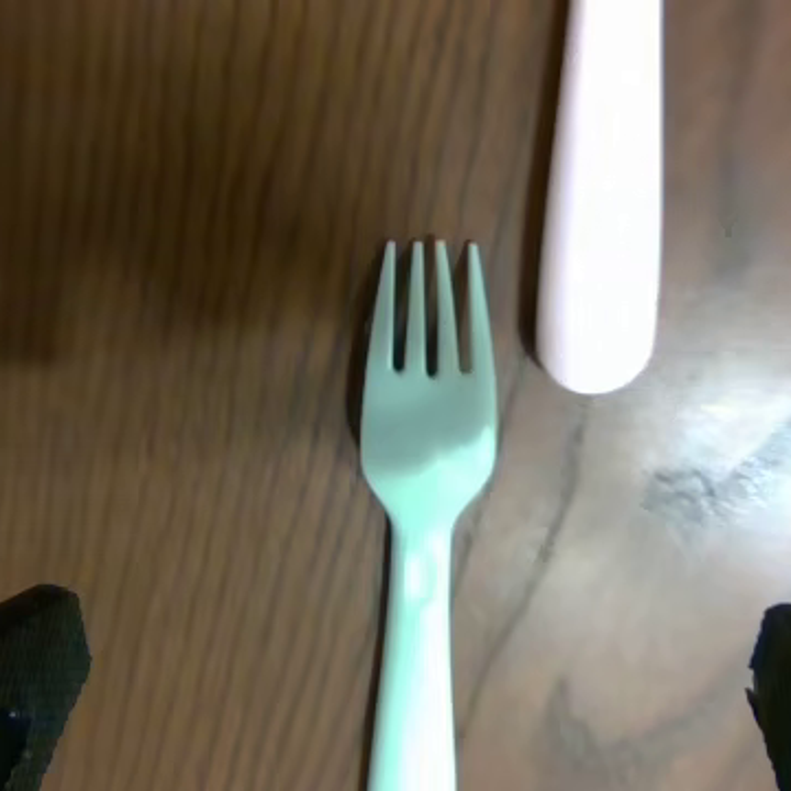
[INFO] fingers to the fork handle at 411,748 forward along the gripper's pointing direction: 0.044 m
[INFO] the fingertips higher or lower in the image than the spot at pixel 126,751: higher
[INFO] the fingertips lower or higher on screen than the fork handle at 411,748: higher
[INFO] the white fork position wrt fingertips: 0.002 m to the right, 0.013 m up, 0.047 m forward
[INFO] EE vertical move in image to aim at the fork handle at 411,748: down
